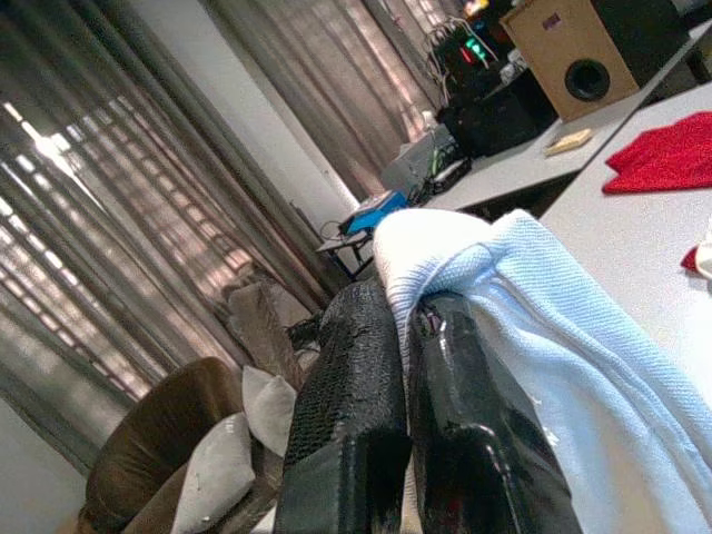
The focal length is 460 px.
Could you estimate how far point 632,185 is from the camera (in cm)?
68.1

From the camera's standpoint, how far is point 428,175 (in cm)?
155.1

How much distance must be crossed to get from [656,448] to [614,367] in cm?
1.8

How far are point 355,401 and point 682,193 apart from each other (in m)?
0.693

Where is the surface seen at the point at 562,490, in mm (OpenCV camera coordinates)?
(27, 29, 60)

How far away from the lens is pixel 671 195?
0.612 metres

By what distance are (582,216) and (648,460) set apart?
2.339 ft

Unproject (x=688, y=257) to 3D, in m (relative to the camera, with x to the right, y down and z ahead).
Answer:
(0.336, -0.012, 0.464)

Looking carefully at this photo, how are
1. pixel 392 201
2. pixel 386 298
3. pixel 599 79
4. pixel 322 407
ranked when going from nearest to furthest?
pixel 322 407, pixel 386 298, pixel 599 79, pixel 392 201

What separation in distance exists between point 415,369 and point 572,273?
0.048 m

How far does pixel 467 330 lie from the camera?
0.075 m

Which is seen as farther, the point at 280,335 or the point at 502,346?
the point at 280,335

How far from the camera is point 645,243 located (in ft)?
1.835

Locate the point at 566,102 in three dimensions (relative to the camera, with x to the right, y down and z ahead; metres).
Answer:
(0.525, -0.422, 1.152)

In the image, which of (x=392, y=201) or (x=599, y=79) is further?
(x=392, y=201)

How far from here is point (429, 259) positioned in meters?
0.088

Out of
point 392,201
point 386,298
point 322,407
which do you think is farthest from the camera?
point 392,201

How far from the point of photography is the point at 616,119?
3.112 ft

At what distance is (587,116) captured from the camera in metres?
1.107

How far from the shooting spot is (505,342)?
95 millimetres

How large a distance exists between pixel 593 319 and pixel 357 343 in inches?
2.16

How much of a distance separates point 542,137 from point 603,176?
0.461 metres
